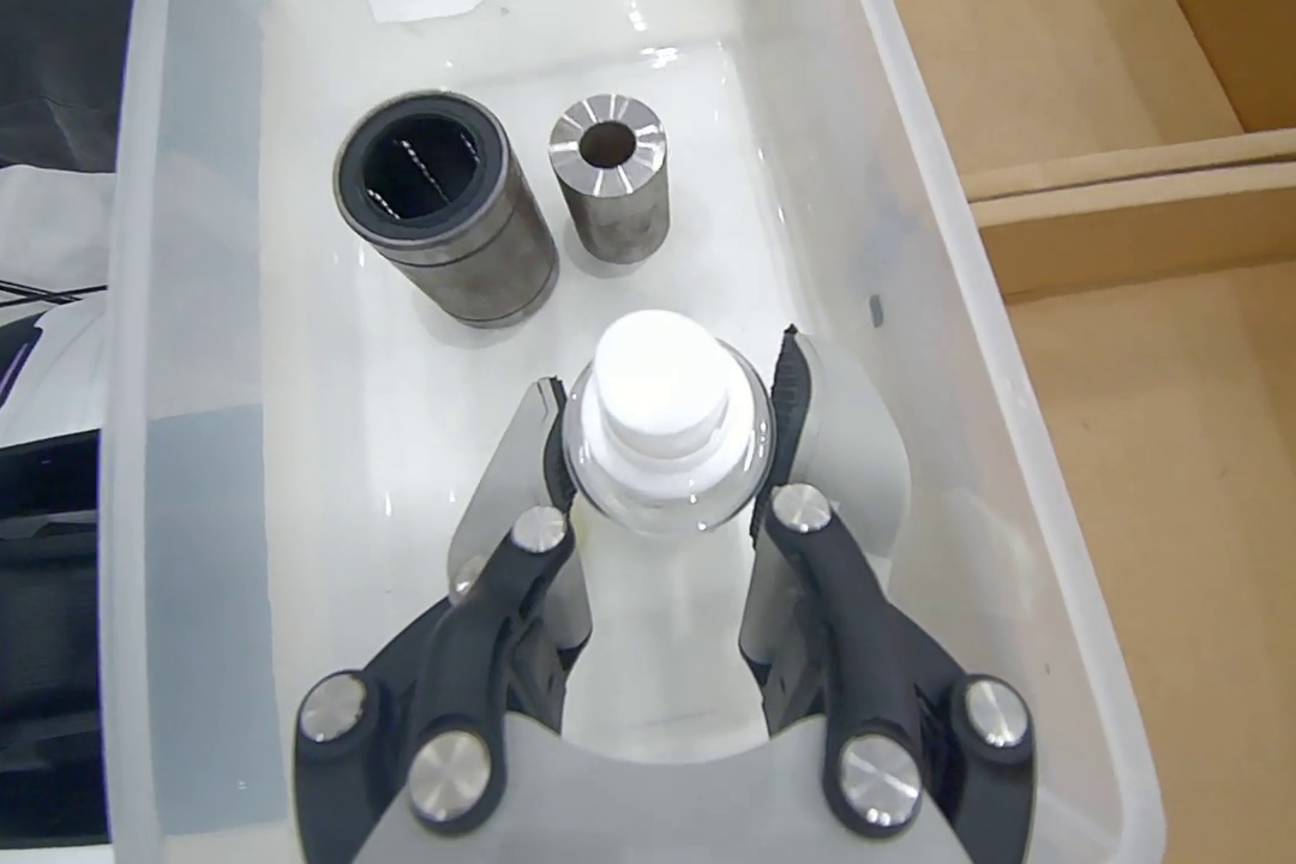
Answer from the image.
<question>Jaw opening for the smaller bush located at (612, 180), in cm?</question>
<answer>The smaller bush located at (612, 180): about 3.4 centimeters.</answer>
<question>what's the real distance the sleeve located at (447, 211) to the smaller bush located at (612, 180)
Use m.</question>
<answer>They're about 0.051 meters apart.</answer>
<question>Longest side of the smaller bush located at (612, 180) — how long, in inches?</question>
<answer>I make the smaller bush located at (612, 180) about 2.3 inches.</answer>
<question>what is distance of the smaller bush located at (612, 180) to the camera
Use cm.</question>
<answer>About 18.0 centimeters.</answer>
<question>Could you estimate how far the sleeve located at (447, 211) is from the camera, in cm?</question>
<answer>It's roughly 15.7 centimeters from the lens.</answer>
